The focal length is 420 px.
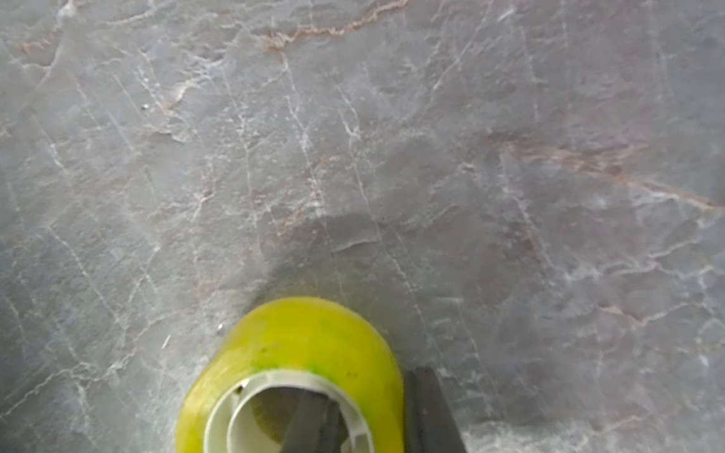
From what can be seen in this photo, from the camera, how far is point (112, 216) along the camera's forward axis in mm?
114

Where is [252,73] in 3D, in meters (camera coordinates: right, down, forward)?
(-0.027, -0.036, 0.101)

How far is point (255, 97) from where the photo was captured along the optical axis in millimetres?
102

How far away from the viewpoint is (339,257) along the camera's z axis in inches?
4.15

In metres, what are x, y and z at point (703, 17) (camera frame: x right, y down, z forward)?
(0.073, -0.042, 0.083)

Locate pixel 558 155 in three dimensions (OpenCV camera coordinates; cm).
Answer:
(4.4, -1.5, 9.3)

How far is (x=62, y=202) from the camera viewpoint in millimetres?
116

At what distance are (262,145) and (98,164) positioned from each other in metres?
0.046

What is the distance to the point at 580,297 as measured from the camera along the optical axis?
0.320 feet

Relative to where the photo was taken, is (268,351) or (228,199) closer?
(268,351)

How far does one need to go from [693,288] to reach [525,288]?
35mm

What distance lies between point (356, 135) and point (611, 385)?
0.260ft

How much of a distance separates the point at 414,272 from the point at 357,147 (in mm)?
31

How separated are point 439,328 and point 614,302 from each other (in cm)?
4.0

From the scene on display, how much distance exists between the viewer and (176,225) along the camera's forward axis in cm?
11.1

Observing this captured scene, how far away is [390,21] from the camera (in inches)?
3.70

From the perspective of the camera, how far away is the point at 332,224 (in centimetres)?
10.4

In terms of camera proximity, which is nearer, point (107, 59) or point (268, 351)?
point (268, 351)

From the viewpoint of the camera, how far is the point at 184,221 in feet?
0.363
